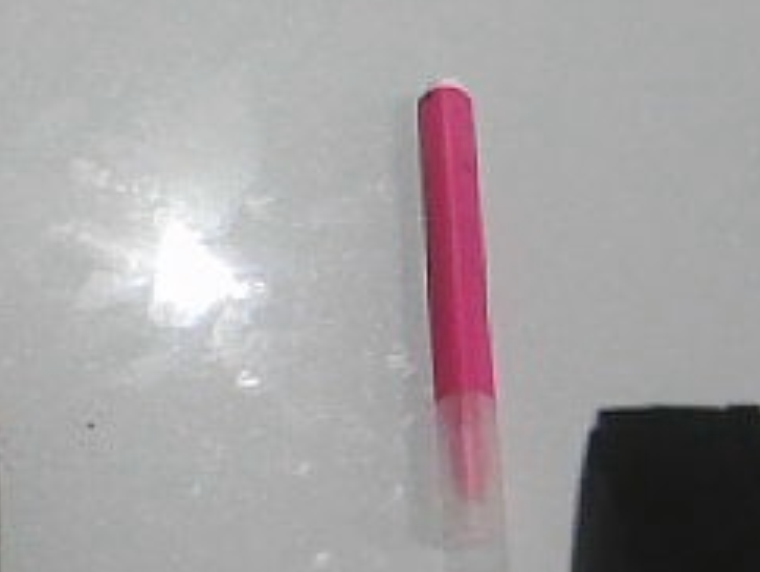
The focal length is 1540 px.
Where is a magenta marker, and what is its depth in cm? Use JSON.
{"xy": [456, 240], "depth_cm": 40.1}
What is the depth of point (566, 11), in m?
0.46
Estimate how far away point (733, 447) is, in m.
0.10
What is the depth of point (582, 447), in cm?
37.8
